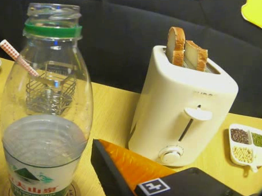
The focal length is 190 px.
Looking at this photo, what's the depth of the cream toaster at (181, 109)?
approximately 22.5 cm
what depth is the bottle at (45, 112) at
approximately 9.4 cm
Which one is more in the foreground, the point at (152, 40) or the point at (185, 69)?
the point at (185, 69)
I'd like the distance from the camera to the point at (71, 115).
approximately 10.2 cm
